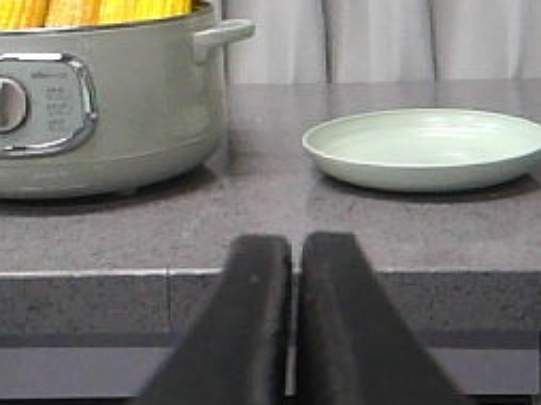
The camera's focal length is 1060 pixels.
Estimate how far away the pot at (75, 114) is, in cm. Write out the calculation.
Real span ~ 12.1 cm
Edge pixels: (72, 29), (78, 195)
Apparent span = sqrt((78 - 72)**2 + (195 - 29)**2) = 166 px
Distance = focal length * real span / apparent span = 1060 * 12.1 / 166 = 77.3 cm
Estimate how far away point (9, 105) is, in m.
0.746
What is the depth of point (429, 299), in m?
0.639
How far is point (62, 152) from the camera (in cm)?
75.7
